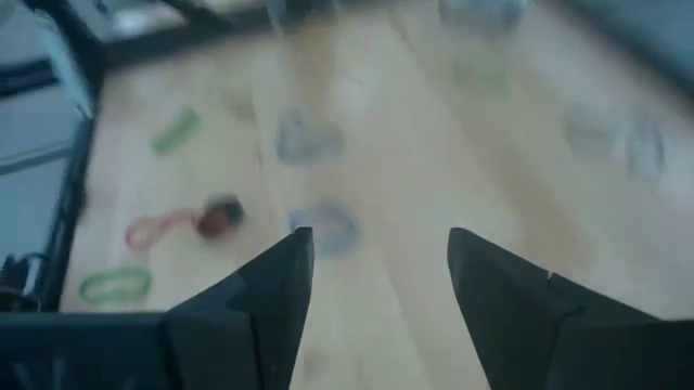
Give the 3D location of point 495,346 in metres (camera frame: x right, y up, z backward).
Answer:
(0.034, -0.035, -0.080)

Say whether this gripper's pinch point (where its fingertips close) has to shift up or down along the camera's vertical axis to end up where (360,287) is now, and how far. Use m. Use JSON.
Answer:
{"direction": "down", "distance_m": 0.069}

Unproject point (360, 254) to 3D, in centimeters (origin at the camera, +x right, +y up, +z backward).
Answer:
(1.3, -5.9, -34.5)

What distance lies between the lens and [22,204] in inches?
17.40

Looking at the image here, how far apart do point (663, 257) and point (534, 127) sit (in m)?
0.176

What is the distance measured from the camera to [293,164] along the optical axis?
0.423 m

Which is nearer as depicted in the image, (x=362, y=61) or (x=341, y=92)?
(x=341, y=92)

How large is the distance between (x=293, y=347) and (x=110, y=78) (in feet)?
2.187

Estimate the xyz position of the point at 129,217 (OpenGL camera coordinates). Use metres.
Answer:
(-0.254, -0.028, -0.410)

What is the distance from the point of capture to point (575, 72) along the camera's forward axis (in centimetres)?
44.8

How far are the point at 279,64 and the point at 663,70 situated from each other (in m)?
0.497

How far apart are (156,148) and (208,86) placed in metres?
0.129

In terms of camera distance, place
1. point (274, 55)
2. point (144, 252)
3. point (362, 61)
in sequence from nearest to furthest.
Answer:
point (144, 252), point (362, 61), point (274, 55)

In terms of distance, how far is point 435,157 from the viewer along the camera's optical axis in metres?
0.400

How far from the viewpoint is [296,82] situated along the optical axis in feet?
1.667

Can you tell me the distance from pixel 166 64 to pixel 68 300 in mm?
395

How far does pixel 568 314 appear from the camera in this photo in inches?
2.36

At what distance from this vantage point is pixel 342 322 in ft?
1.021

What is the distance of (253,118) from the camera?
478 mm

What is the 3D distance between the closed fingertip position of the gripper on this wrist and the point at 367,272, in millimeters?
232

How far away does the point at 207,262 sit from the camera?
36.2 cm

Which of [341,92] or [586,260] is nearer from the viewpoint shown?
[586,260]

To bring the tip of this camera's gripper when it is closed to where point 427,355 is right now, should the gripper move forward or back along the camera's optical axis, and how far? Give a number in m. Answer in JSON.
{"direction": "forward", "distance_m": 0.178}

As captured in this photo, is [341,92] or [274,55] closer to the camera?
[341,92]

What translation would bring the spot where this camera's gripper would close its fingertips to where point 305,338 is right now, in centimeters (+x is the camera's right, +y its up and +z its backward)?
(-4.7, -10.8, -19.8)

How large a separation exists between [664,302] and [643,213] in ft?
0.282

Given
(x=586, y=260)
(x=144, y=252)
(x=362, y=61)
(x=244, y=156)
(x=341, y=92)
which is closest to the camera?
(x=586, y=260)
